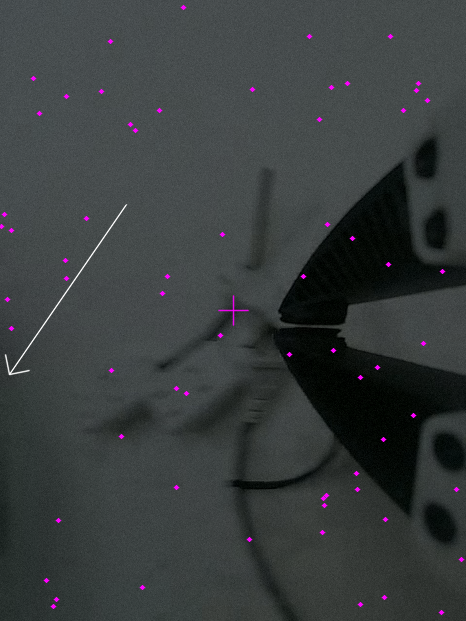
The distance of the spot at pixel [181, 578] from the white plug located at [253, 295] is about 16.0 cm.
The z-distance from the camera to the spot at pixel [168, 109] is 27.5 cm.
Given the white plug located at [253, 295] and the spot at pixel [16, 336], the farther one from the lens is the spot at pixel [16, 336].
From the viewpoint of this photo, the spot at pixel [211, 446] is 24.0 cm away.
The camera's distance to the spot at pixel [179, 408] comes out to 22.7 cm.
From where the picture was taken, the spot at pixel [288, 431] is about 22.1 cm away.
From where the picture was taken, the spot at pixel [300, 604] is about 21.0 cm away.
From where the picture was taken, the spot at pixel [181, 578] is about 24.0 cm away.
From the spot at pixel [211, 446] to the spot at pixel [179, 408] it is 3.2 cm.
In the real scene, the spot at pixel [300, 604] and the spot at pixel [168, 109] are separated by 28.3 cm, point to point.
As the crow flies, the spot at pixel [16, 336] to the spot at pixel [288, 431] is 20.5 cm.
